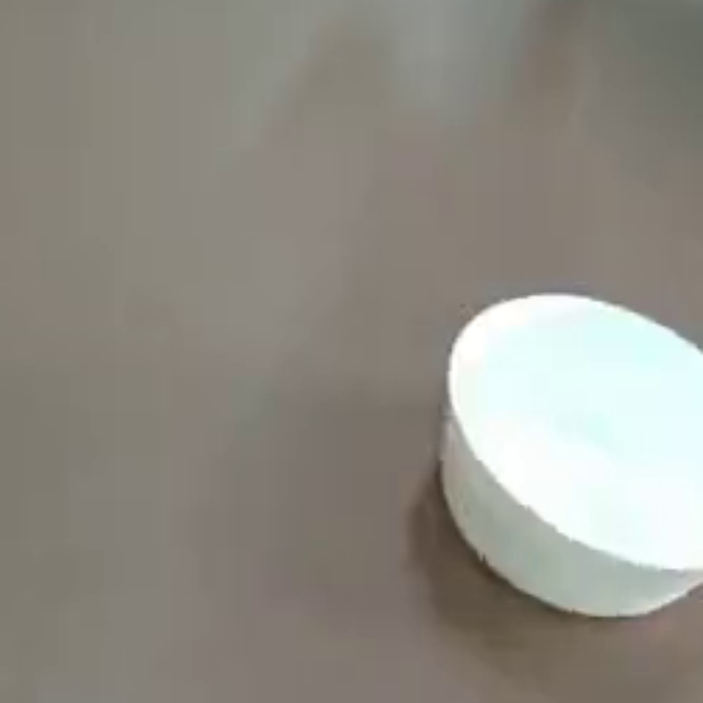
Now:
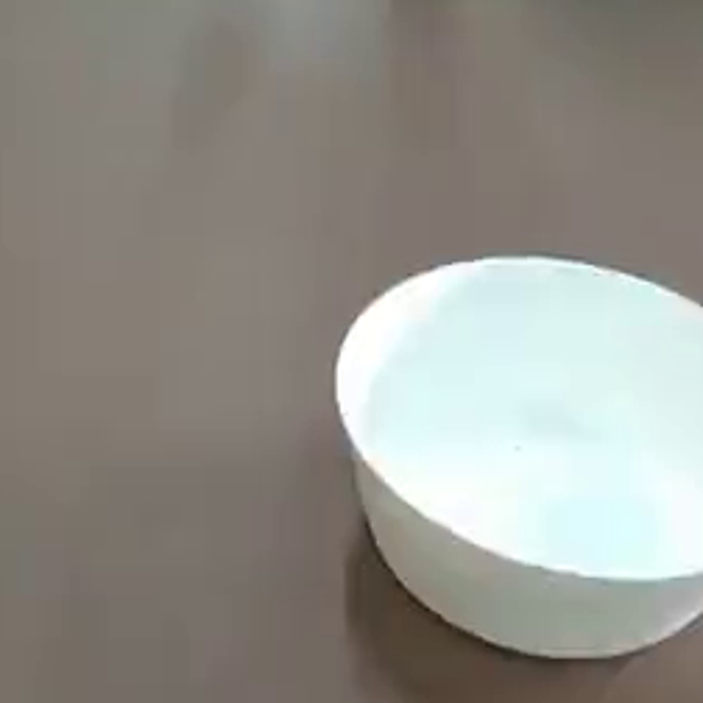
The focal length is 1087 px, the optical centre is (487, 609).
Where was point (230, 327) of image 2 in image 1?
[361, 295]
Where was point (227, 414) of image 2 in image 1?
[347, 363]
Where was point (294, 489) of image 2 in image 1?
[388, 434]
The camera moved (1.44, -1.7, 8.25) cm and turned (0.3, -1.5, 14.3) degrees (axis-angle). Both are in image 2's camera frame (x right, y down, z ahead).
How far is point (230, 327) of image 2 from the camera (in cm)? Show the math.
Match in image 1: (361, 295)
Lens distortion: small
Without the rotation = (361, 295) rotated by (-0.3, 1.5, -14.3) degrees = (317, 339)
Parallax in x = 317 - 230 = 87 px
Pixels from centre = 317 - 487 = -170 px
Depth = (focal length · move right - pixels from centre · move ahead) / parallax = (1087 · 1.44 - (-170) · 8.25) / 87 = (1565.28 - (-1402.5)) / 87 = 2967.78 / 87 = 34.1 cm
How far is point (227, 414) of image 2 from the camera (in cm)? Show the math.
Match in image 1: (347, 363)
Lens distortion: small
Without the rotation = (347, 363) rotated by (-0.3, 1.5, -14.3) degrees = (320, 408)
Parallax in x = 320 - 227 = 93 px
Pixels from centre = 320 - 487 = -167 px
Depth = (focal length · move right - pixels from centre · move ahead) / parallax = (1087 · 1.44 - (-167) · 8.25) / 93 = (1565.28 - (-1377.75)) / 93 = 2943.03 / 93 = 31.6 cm
